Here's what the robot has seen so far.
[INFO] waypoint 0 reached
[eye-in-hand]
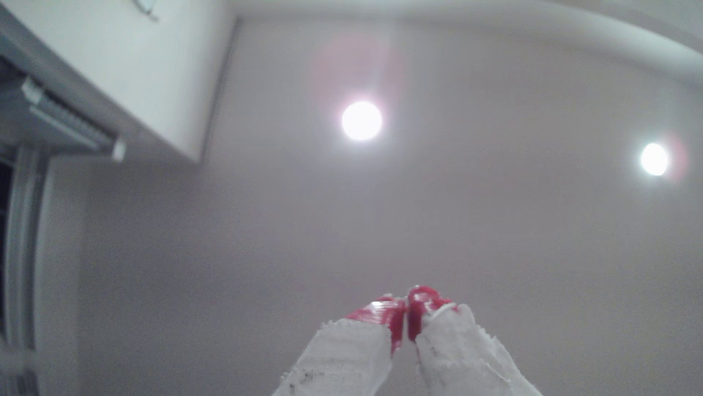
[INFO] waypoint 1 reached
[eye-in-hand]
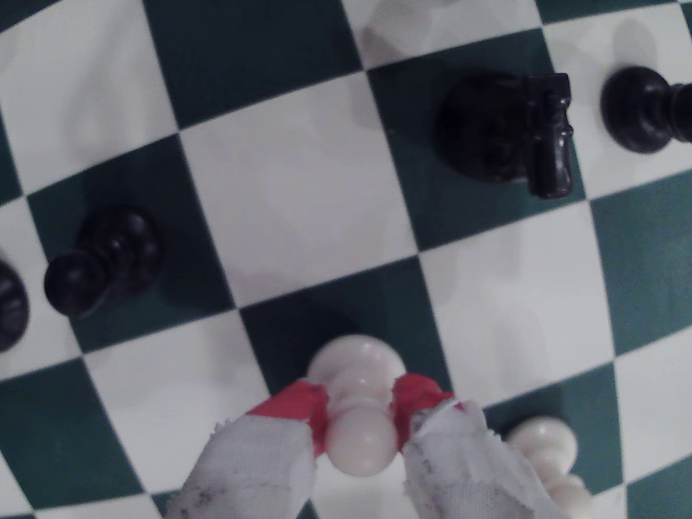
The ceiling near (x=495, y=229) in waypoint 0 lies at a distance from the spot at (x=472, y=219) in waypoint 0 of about ten centimetres.
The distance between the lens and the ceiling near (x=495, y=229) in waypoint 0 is one hundred sixty-seven centimetres.
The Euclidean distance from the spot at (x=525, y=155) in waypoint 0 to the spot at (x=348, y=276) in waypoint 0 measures eighty-five centimetres.
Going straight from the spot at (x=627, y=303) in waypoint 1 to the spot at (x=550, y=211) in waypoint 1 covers three centimetres.
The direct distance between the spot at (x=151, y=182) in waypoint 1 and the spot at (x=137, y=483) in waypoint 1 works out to seven centimetres.
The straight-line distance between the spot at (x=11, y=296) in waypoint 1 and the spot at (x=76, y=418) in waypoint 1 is three centimetres.
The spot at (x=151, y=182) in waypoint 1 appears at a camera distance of twelve centimetres.
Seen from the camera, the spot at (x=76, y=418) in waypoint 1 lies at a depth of thirteen centimetres.
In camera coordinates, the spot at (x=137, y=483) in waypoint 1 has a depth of fourteen centimetres.
